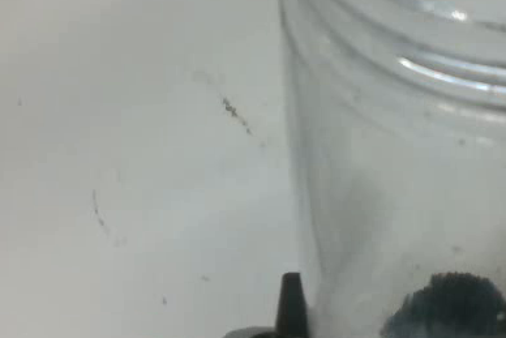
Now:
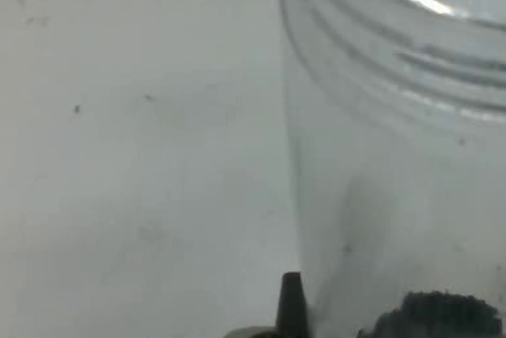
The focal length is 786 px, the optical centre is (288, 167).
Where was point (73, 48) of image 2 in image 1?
[149, 256]
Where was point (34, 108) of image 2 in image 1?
[140, 310]
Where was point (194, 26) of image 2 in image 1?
[220, 213]
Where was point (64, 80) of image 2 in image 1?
[151, 282]
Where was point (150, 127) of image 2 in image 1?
[214, 301]
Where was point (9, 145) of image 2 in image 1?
out of view
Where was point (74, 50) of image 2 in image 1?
[151, 257]
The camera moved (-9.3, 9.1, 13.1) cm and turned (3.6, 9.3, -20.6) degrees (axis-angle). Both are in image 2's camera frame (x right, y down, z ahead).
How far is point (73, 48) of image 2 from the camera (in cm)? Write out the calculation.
Match in image 1: (149, 256)
Lens distortion: small
Corrected for the turn = (149, 256) rotated by (-3.6, -9.3, 20.6) degrees = (-20, 229)
Disparity in y = 229 - 48 = 181 px
Pixels from centre = 229 - 167 = 62 px
Depth = (focal length × move down - pixels from centre × move ahead) / disparity = (786 × 9.1 - 62 × 13.1) / 181 = (7152.6 - 812.2) / 181 = 6340.4 / 181 = 35.0 cm
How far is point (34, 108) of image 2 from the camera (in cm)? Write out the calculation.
Match in image 1: (140, 310)
Lens distortion: small
Corrected for the turn = (140, 310) rotated by (-3.6, -9.3, 20.6) degrees = (-51, 280)
Disparity in y = 280 - 108 = 172 px
Pixels from centre = 280 - 167 = 113 px
Depth = (focal length × move down - pixels from centre × move ahead) / disparity = (786 × 9.1 - 113 × 13.1) / 172 = (7152.6 - 1480.3) / 172 = 5672.3 / 172 = 33.0 cm
